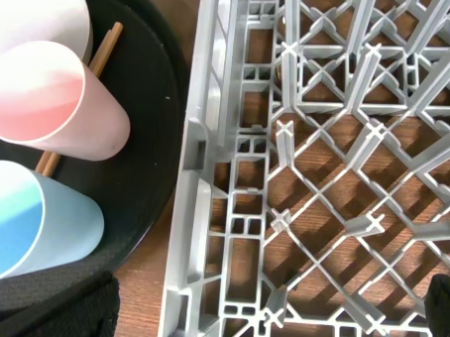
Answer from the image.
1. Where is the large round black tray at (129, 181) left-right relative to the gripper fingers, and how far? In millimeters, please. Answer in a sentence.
The side offset from the fingertips to the large round black tray at (129, 181) works out to 131 millimeters to the left.
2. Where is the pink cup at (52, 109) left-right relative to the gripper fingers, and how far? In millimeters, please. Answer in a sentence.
The side offset from the fingertips to the pink cup at (52, 109) works out to 185 millimeters to the left.
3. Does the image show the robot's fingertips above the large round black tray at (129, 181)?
No.
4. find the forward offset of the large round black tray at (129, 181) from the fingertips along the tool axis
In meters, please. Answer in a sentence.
The remaining forward travel before the fingers are even with the large round black tray at (129, 181) is 0.191 meters.
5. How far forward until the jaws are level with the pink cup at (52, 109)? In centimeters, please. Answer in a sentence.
To be level with the pink cup at (52, 109), the gripper must still advance 19.2 centimeters.
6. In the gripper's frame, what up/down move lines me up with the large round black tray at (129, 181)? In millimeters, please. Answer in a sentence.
In the tool frame, the vertical correction needed to align with the large round black tray at (129, 181) is 60 millimeters down.
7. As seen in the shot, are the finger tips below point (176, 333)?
No.
